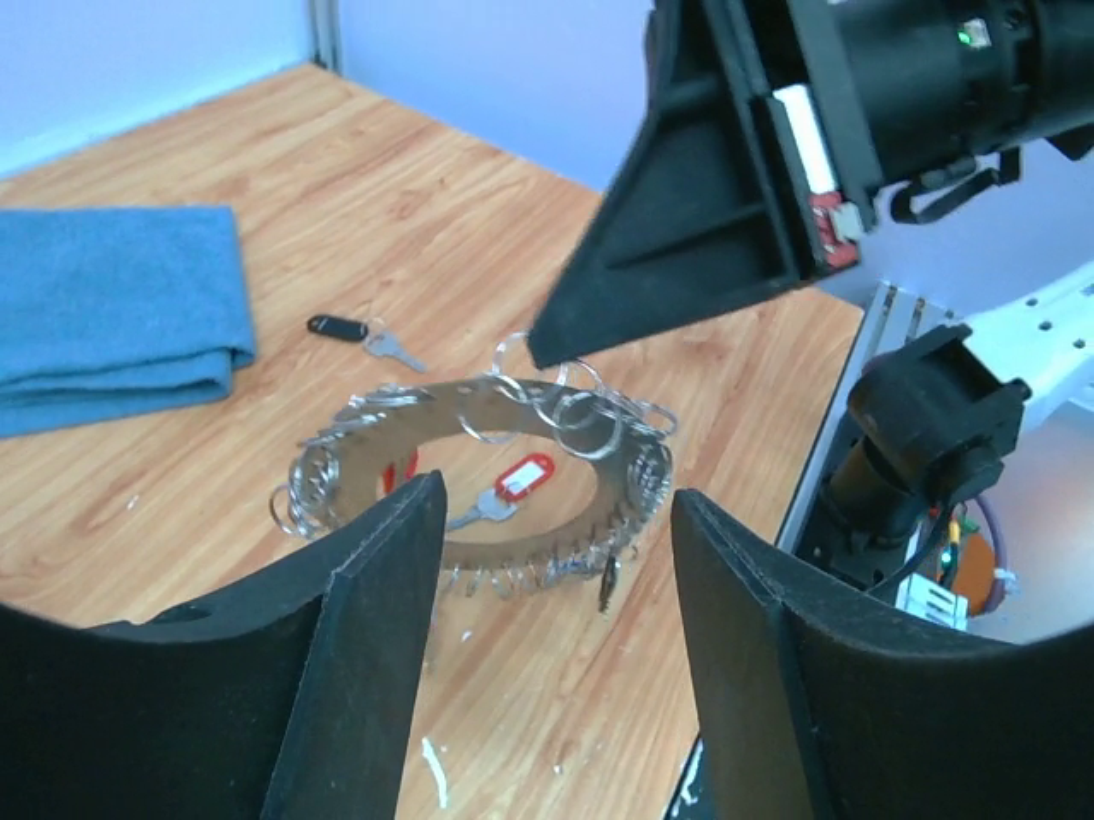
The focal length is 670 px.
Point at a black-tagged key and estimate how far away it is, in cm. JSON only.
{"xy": [329, 325], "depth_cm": 51.6}
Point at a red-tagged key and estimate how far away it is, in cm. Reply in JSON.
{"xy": [534, 468], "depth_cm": 46.0}
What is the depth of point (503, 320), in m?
0.56
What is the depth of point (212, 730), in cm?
5.7
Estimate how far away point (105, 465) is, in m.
0.41
